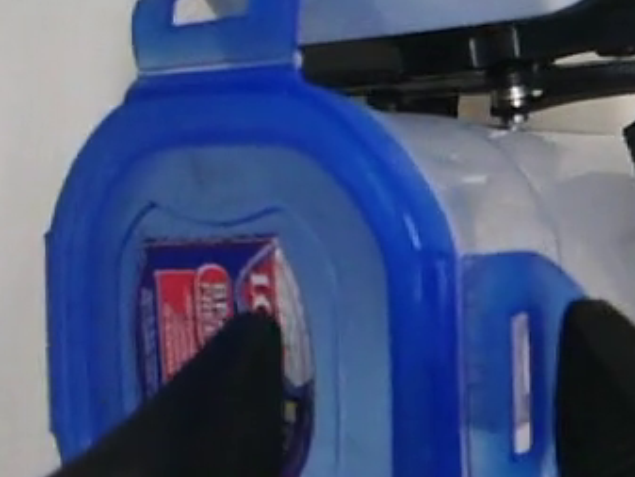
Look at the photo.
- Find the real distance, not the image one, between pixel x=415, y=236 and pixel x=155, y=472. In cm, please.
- Straight line: 4.5cm.
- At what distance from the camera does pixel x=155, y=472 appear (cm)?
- Roughly 7.9cm.
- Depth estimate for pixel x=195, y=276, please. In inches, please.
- About 5.1in.
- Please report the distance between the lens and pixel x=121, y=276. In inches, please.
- Somewhere near 5.3in.
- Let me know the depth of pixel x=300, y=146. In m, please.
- It's 0.118m away.
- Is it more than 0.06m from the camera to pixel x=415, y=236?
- yes
